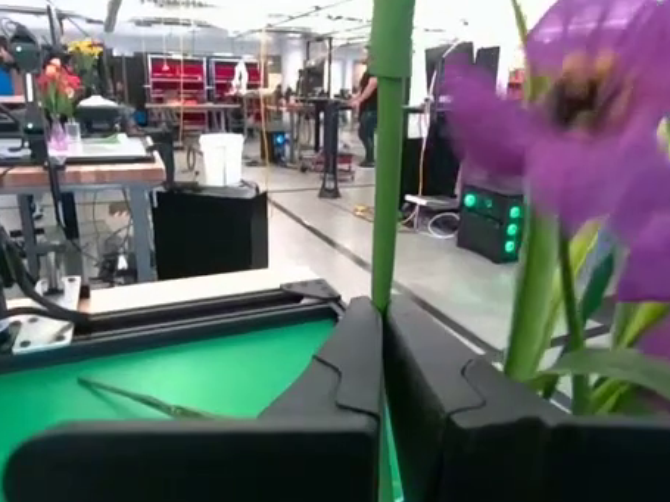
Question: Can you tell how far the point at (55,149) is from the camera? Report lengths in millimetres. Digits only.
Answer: 1664

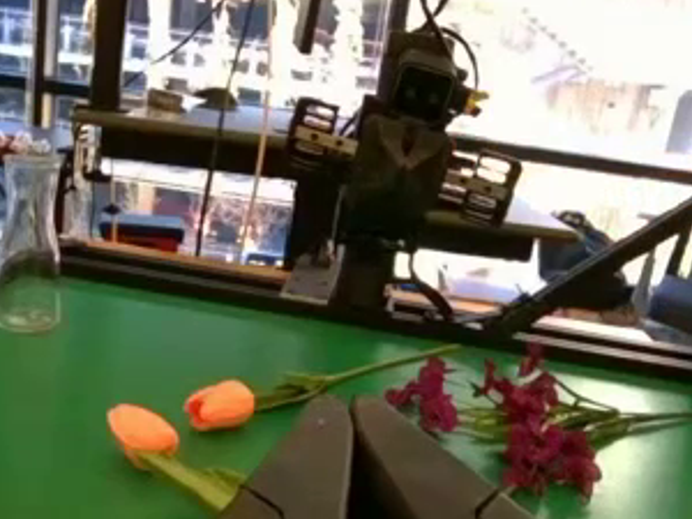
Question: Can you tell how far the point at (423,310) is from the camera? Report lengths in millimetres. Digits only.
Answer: 808

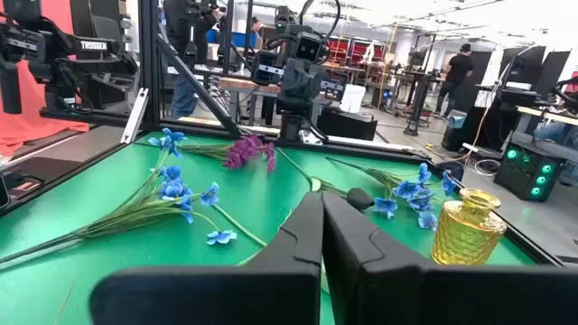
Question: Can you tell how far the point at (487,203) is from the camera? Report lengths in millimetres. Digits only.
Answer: 342

